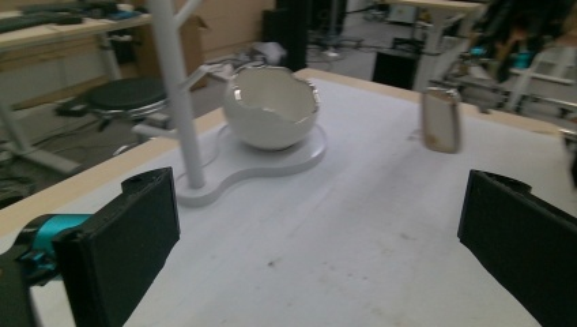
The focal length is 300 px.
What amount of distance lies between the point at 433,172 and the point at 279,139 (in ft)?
0.726

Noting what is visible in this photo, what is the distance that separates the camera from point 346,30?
402.7 centimetres

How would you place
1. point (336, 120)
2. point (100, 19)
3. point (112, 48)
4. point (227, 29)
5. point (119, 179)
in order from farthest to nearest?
1. point (227, 29)
2. point (112, 48)
3. point (100, 19)
4. point (336, 120)
5. point (119, 179)

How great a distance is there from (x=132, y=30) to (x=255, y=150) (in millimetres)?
2030

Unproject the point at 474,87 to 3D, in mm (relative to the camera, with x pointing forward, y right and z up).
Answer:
(2368, 1498, 611)

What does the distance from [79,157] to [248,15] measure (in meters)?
2.067

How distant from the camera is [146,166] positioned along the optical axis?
1.333ft

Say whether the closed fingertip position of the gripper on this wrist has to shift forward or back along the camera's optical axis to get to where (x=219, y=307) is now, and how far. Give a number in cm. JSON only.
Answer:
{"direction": "forward", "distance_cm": 13.3}

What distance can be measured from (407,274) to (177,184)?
0.885 feet

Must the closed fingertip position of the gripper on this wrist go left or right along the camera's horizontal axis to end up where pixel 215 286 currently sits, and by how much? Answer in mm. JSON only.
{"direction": "left", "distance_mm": 75}

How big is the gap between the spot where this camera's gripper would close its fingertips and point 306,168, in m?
0.295

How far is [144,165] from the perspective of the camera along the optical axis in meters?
0.411

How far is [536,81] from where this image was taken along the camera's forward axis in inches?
101.07

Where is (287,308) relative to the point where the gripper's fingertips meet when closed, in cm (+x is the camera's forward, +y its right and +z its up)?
(13.4, -1.0, -11.4)

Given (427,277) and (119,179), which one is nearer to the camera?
(427,277)

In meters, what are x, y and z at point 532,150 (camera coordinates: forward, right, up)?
(0.470, 0.392, 0.021)

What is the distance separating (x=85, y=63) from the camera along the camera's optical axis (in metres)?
1.577

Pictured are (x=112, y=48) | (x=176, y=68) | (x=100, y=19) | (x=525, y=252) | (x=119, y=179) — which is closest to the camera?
(x=525, y=252)

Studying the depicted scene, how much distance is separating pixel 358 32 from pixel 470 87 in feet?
6.752

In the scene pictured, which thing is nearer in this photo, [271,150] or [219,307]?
[219,307]

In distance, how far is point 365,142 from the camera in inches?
18.76

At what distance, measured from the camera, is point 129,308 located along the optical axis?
0.218ft

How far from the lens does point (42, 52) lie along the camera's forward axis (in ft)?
4.640

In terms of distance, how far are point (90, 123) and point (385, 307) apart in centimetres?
206.4

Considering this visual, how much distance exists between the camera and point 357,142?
1.561ft

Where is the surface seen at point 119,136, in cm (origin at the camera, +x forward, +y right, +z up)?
(167.4, -96.6, 15.2)

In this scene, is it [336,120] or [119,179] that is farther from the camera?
[336,120]
